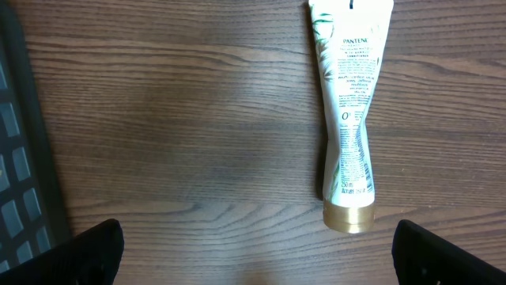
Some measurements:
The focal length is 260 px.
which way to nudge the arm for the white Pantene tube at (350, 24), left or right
Right
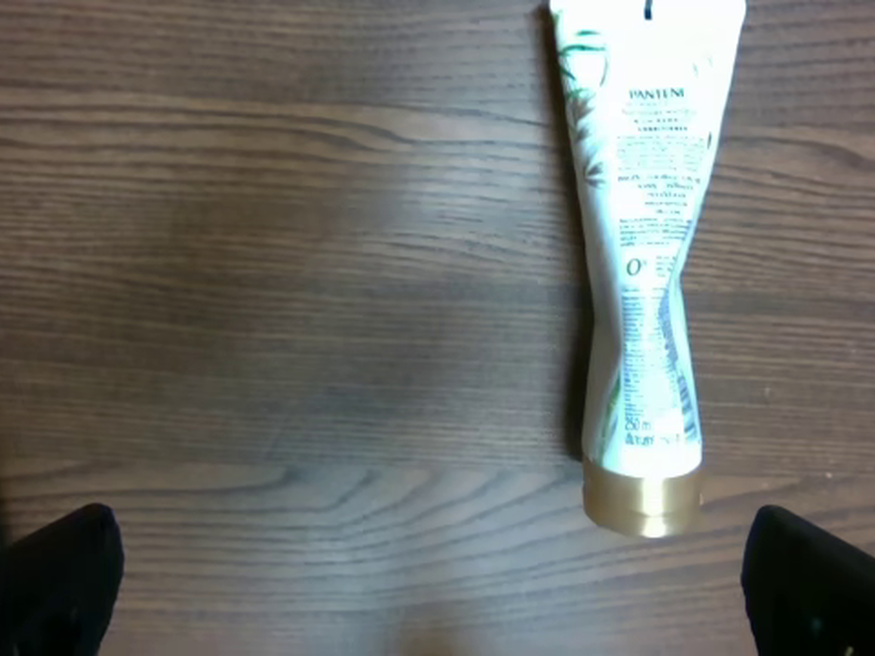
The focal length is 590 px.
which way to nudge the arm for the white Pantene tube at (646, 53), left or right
Right
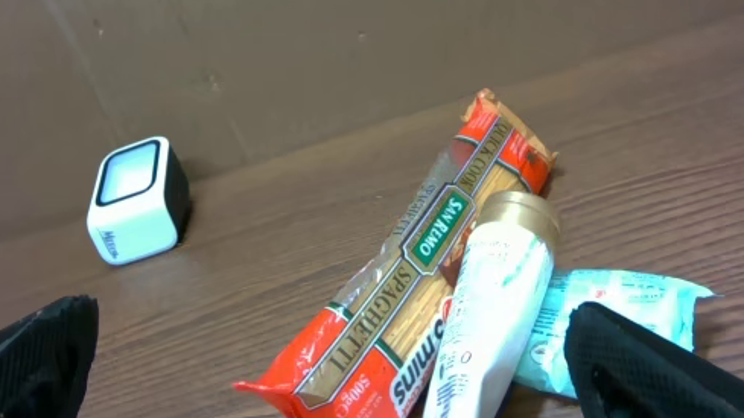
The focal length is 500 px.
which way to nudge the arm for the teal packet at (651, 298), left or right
Right
